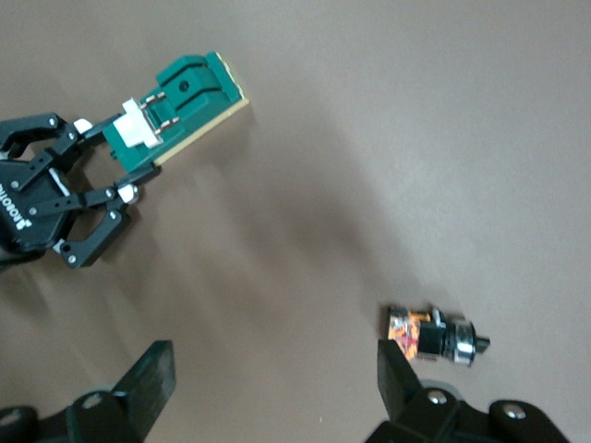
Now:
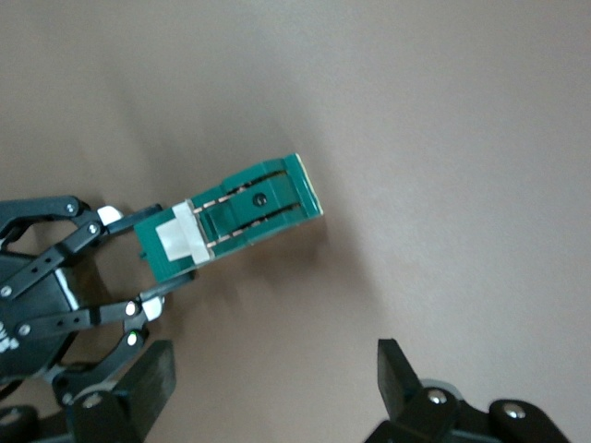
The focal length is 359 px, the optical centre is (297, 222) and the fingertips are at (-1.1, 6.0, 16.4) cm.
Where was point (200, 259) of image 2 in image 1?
[151, 144]
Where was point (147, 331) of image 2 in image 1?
[127, 215]
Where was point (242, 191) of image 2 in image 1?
[171, 82]
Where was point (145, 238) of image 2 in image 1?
[111, 138]
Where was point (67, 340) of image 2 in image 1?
[67, 221]
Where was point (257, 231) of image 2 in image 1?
[190, 116]
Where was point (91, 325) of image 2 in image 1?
[80, 205]
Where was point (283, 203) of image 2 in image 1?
[203, 86]
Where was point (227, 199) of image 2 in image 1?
[164, 94]
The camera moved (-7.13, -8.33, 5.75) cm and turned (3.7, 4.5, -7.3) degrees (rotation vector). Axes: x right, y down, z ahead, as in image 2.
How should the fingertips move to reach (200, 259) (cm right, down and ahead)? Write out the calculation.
Match in image 1: (151, 144)
Lens distortion: small
Corrected for the turn = (151, 144) rotated by (-3.7, -4.5, 7.3) degrees = (129, 146)
Disparity in y = 146 - 259 = -113 px
Pixels from centre = 146 - 222 = -76 px
Depth = (focal length · move down - pixels from centre · move ahead) / disparity = (359 · (-8.33) - (-76) · 5.75) / (-113) = (-2990.47 - (-437)) / (-113) = -2553.47 / (-113) = 22.6 cm
Right of the camera = (x - centre x) · depth / focal length = (200 - 297) · 22.6 / 359 = -6.1 cm
Down from the camera = (y - centre y) · depth / focal length = (259 - 222) · 22.6 / 359 = 2.3 cm
Offset = (right, down, depth) - fingertips = (-6.1, 2.3, 22.6) - (-1.1, 6.0, 16.4) = (-5.0, -3.7, 6.2) cm
Between the fingers? no
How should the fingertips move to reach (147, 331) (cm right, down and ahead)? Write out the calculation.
Match in image 1: (127, 215)
Lens distortion: small
Corrected for the turn = (127, 215) rotated by (-3.7, -4.5, 7.3) degrees = (92, 214)
Disparity in y = 214 - 331 = -117 px
Pixels from centre = 214 - 222 = -8 px
Depth = (focal length · move down - pixels from centre · move ahead) / disparity = (359 · (-8.33) - (-8) · 5.75) / (-117) = (-2990.47 - (-46)) / (-117) = -2944.47 / (-117) = 25.2 cm
Right of the camera = (x - centre x) · depth / focal length = (147 - 297) · 25.2 / 359 = -10.5 cm
Down from the camera = (y - centre y) · depth / focal length = (331 - 222) · 25.2 / 359 = 7.7 cm
Offset = (right, down, depth) - fingertips = (-10.5, 7.7, 25.2) - (-1.1, 6.0, 16.4) = (-9.4, 1.7, 8.8) cm
Between the fingers? no
